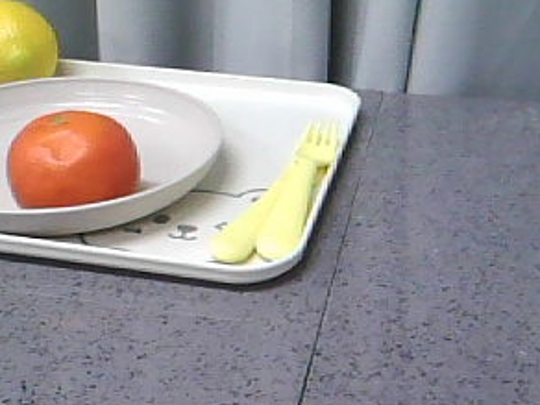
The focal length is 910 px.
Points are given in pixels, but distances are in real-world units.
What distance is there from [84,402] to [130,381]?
22mm

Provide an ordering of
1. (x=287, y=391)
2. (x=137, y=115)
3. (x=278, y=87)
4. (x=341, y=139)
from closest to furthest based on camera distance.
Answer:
1. (x=287, y=391)
2. (x=341, y=139)
3. (x=137, y=115)
4. (x=278, y=87)

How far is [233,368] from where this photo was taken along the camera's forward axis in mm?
398

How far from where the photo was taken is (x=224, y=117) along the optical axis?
653 millimetres

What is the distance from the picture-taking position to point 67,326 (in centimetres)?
42.8

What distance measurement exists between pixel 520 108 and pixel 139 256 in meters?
0.345

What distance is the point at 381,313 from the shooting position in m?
0.439

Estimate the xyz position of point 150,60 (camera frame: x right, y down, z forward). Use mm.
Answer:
(-97, -116, 750)

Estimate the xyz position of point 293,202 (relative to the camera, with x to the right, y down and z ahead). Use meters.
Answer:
(0.013, 0.000, 0.516)

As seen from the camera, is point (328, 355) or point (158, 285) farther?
point (158, 285)

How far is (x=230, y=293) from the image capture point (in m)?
0.455

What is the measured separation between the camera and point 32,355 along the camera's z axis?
1.332 feet

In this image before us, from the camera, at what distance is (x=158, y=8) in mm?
736

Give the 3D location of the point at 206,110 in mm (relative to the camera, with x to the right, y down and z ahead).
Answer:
(-41, -59, 589)

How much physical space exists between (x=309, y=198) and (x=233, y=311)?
0.108m

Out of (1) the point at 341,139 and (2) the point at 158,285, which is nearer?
(2) the point at 158,285

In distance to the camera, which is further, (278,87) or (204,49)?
(204,49)

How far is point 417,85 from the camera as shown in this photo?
2.327 feet

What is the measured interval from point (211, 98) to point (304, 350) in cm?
31.5

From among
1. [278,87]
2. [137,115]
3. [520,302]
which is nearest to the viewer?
[520,302]

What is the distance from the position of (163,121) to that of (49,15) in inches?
8.80

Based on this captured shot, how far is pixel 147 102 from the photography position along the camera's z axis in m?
0.636

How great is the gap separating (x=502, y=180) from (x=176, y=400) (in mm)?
284
